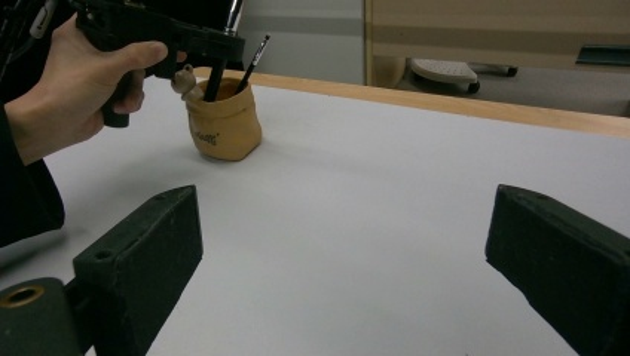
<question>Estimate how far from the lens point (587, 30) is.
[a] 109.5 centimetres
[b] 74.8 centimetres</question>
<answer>[a]</answer>
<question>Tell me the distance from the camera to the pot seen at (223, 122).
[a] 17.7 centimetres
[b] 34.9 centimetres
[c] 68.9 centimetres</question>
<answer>[b]</answer>
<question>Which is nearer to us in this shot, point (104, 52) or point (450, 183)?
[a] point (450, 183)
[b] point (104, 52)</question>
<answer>[b]</answer>
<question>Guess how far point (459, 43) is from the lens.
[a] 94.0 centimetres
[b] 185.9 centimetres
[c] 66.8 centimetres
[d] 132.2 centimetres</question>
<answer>[d]</answer>
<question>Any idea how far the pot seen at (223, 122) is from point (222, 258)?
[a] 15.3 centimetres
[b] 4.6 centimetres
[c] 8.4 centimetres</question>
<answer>[a]</answer>
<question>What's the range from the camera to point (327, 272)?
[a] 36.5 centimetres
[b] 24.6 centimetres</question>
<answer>[b]</answer>
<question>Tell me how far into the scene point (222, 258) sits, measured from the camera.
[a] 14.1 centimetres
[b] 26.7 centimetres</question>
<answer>[b]</answer>
